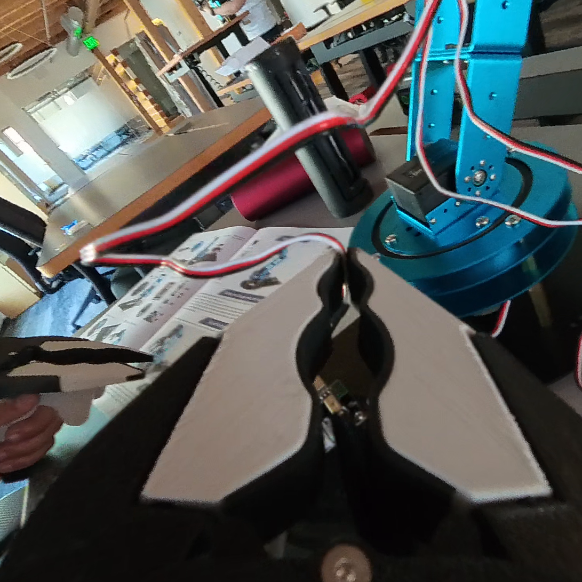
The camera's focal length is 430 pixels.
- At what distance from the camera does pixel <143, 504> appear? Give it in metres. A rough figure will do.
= 0.07
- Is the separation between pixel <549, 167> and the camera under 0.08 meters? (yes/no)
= No.
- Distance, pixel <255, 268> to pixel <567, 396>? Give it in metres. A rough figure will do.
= 0.38
